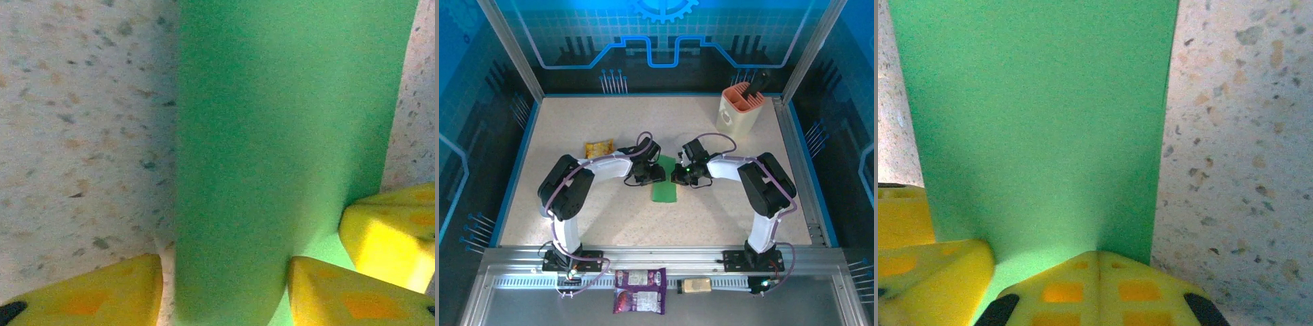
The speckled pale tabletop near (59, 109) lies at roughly 76 mm from the camera.
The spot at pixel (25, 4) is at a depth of 67 mm.
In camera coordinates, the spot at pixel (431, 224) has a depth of 97 mm.
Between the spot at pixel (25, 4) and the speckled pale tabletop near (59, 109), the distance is 23 mm.
